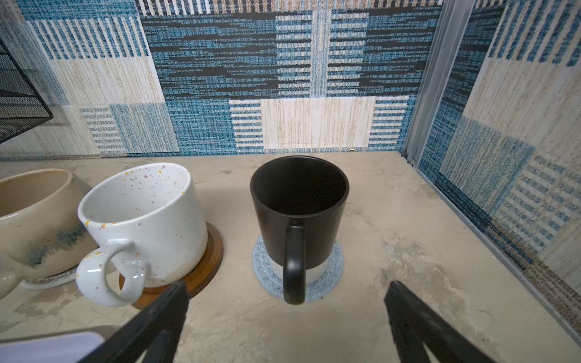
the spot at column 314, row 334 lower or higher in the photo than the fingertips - lower
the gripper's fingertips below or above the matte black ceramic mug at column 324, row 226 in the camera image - below
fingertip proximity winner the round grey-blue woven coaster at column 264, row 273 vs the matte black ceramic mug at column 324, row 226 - the matte black ceramic mug
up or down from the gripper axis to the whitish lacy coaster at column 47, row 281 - down
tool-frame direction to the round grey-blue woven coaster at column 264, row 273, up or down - down
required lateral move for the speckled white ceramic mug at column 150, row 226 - left
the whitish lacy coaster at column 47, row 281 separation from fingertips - 297 mm
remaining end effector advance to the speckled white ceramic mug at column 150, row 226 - 70 mm
